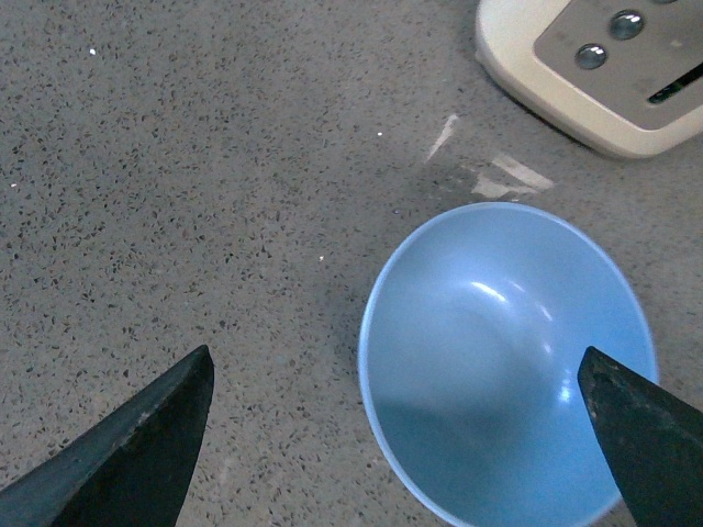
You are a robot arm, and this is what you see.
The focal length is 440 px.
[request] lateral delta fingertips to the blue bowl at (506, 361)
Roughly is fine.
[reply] 7 cm right
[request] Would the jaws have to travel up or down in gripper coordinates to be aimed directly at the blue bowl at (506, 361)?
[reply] down
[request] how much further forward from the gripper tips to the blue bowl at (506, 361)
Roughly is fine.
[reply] around 10 cm
